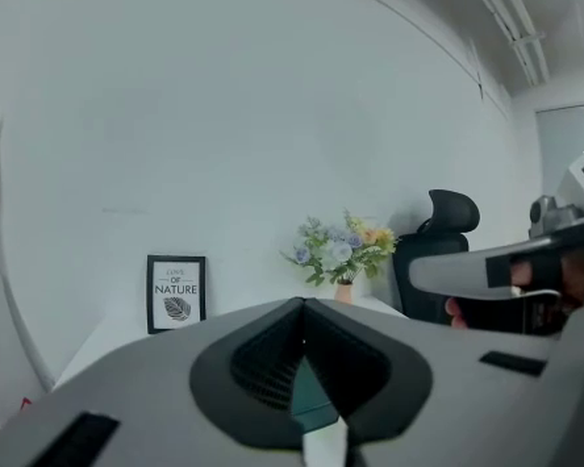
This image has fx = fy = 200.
How far off is the surface at (270, 153) from whoever took this picture (centimetres)? Number only. 53.5
how far away is the surface at (347, 212) from the camera in this shot
Give it in centimetres. Number only. 66.0
What's the z-distance of the surface at (471, 217) from the camera (centimetres)? Number only. 68.8
How far back from the lens is the surface at (404, 124) (centimetres)? Number only. 69.8
Say the depth of the surface at (438, 42). Give it in centimetres. Number only. 72.8
I need to know which is nearer the camera, the surface at (463, 294) or the surface at (441, 309). surface at (463, 294)
I need the actual distance from the surface at (347, 212) to the surface at (441, 309), not the on-screen one. Give it in centimetres. Number only. 62.1
